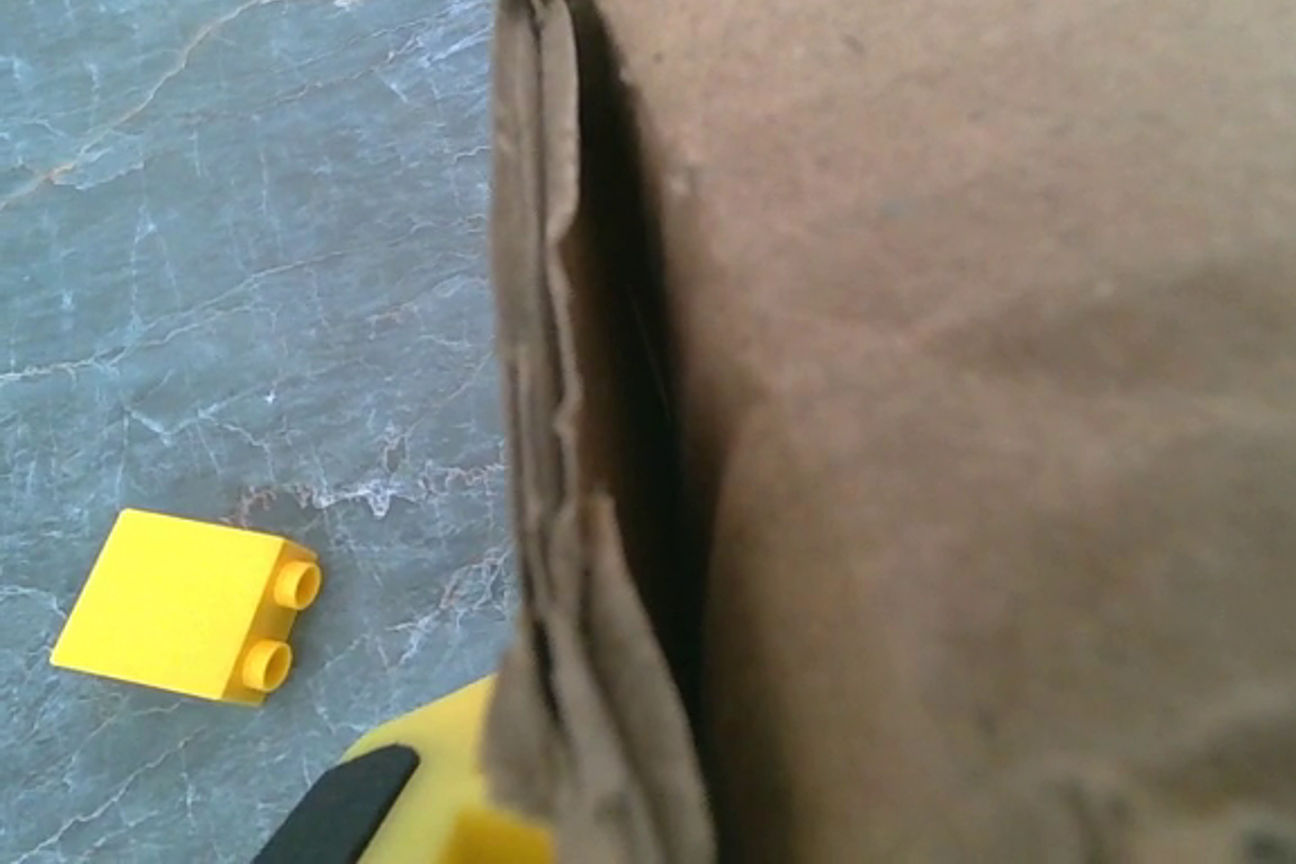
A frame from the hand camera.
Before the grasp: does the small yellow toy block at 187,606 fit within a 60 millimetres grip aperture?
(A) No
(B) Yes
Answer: B
